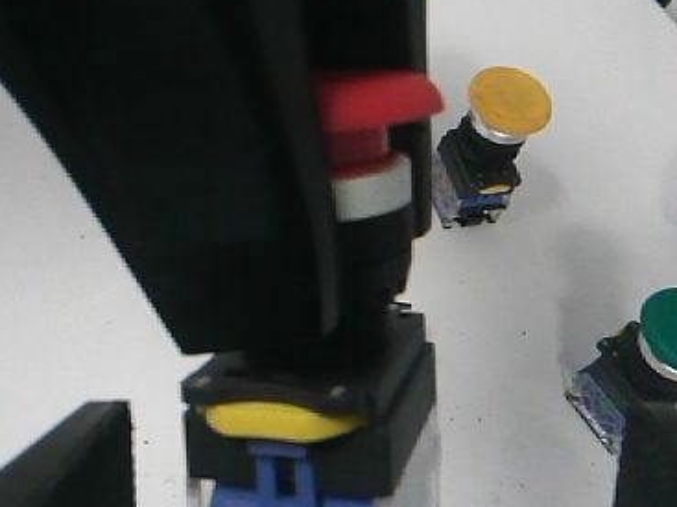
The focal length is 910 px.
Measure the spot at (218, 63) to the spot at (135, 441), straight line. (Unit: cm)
About 28.9 centimeters

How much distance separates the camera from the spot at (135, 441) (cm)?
About 35.2 centimeters

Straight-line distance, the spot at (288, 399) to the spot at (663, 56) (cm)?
About 48.5 centimeters

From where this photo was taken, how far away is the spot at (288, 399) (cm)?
About 12.1 centimeters

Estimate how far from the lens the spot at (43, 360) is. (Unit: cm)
About 36.0 centimeters

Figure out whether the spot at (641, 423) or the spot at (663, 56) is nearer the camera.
The spot at (641, 423)

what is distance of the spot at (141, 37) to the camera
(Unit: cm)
About 8.3 centimeters

